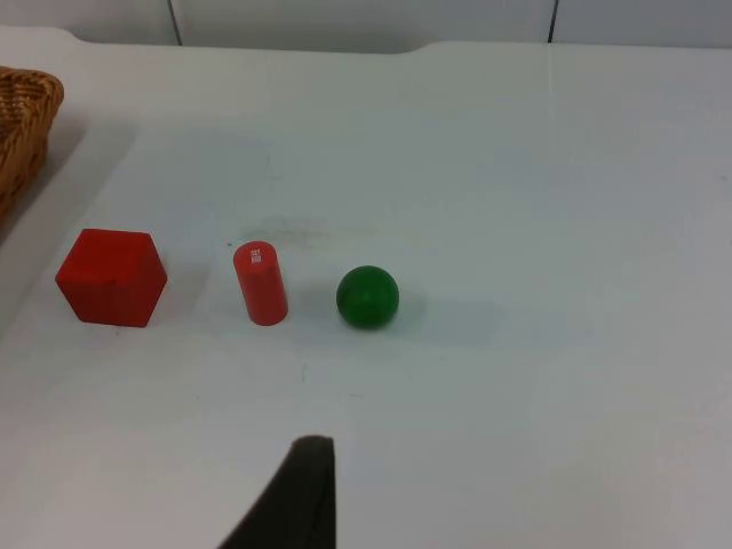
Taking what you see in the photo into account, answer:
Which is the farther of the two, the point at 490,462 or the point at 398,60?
the point at 398,60

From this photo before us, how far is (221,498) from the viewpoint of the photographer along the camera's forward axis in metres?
0.409

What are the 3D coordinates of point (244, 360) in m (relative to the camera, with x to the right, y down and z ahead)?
(-0.082, 0.045, 0.473)

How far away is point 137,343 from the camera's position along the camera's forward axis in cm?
48.6

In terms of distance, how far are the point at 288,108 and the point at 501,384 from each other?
1.160 ft

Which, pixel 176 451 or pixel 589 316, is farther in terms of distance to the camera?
pixel 589 316

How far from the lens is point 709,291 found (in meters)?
0.498

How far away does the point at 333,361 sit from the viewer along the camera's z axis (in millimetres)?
469

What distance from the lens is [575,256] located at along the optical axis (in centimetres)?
52.4

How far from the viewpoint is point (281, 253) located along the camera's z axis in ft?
1.764

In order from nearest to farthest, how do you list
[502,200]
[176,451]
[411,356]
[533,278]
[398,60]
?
[176,451], [411,356], [533,278], [502,200], [398,60]

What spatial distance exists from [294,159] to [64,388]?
271 millimetres

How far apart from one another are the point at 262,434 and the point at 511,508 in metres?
0.156

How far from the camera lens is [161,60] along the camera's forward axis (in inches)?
28.47

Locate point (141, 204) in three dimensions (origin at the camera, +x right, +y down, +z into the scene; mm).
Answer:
(-185, -75, 580)

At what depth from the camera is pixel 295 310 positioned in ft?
1.641

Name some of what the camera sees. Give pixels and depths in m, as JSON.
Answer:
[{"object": "red cylinder", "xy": [262, 284], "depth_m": 0.458}]

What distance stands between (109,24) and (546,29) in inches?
18.23
